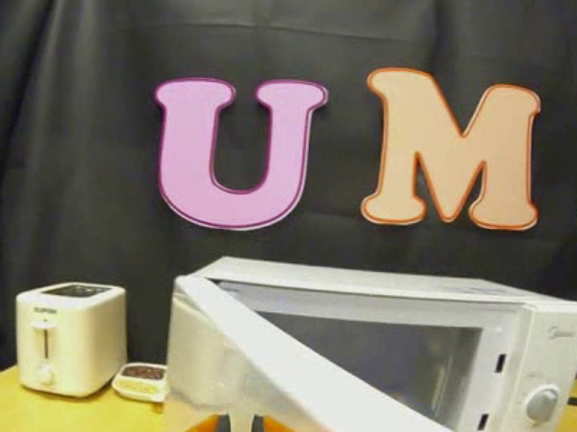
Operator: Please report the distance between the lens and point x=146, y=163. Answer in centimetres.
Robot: I'd estimate 79.9 cm.
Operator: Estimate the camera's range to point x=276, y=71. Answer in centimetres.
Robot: I'd say 77.8 cm.
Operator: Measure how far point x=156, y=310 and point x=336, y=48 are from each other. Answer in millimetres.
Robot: Best guess: 629 mm.
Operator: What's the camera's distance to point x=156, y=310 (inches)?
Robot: It's about 31.3 in away.
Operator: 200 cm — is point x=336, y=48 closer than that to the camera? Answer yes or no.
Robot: yes
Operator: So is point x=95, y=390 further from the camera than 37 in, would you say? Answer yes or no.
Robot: no
